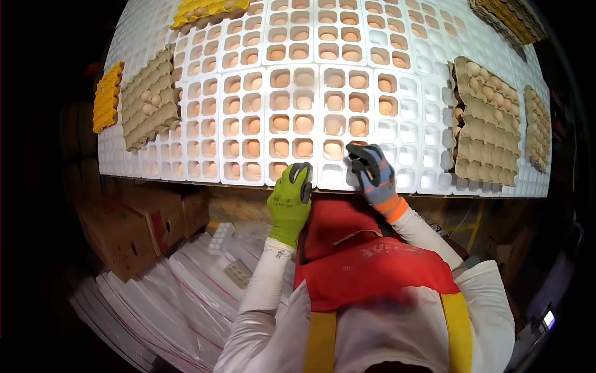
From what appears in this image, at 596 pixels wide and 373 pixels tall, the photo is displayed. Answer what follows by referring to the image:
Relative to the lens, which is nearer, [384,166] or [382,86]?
[384,166]

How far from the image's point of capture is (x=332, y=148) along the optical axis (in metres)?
0.45

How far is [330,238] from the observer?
430 mm

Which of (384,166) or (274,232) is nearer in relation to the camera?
(384,166)

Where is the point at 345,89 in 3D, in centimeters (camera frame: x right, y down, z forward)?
(10.4, -20.4, 38.6)

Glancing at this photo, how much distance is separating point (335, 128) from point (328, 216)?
0.26m

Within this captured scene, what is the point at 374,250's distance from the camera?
0.864ft

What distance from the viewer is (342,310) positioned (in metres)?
0.18

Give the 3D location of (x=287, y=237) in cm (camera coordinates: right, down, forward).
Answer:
(-2.4, 11.3, 37.1)

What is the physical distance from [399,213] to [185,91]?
2.062 ft

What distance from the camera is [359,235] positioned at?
0.39 metres

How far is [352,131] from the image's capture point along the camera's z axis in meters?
0.45

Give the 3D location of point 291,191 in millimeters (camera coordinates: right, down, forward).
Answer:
(-14, 21, 372)

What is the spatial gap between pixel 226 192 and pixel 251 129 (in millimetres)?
1130

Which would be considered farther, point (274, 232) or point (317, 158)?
point (317, 158)

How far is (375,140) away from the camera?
0.40 m

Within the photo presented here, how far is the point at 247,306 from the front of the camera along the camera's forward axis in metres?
0.32

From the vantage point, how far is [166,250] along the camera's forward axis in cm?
100.1

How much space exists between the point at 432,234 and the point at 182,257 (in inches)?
62.18

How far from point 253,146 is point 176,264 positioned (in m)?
1.25

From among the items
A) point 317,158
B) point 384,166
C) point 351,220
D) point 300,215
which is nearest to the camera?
point 384,166

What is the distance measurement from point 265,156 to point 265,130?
6.2cm

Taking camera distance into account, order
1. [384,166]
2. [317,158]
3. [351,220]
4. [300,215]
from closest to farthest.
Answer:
[384,166], [300,215], [317,158], [351,220]
